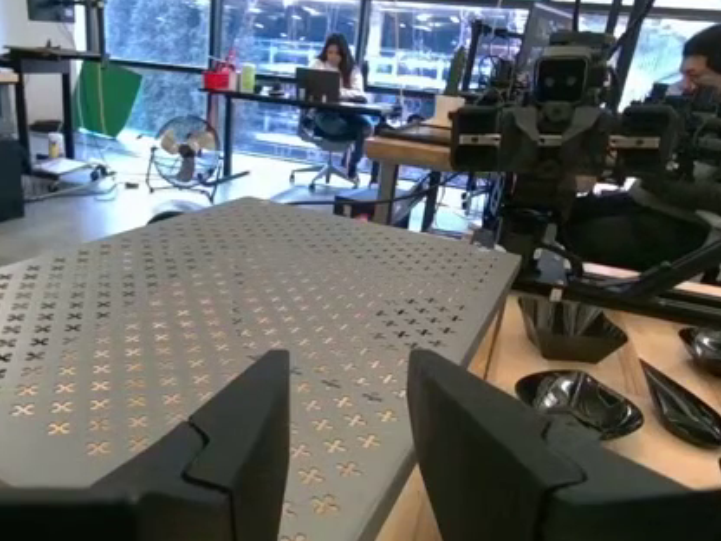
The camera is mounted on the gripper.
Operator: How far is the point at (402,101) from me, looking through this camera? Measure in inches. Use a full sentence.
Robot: Relative to the camera, the point at (402,101) sits at a depth of 177.9 in.
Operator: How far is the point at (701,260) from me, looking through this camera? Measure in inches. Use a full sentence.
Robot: Relative to the camera, the point at (701,260) sits at a depth of 26.6 in.
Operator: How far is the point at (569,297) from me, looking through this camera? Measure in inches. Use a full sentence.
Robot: Relative to the camera, the point at (569,297) sits at a depth of 28.0 in.
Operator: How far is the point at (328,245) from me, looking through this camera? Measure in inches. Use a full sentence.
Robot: Relative to the camera, the point at (328,245) sits at a depth of 14.1 in.
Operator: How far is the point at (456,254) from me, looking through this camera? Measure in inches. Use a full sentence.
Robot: Relative to the camera, the point at (456,254) sits at a depth of 14.7 in.
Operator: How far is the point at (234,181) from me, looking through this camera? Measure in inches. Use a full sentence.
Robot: Relative to the camera, the point at (234,181) sits at a depth of 182.6 in.
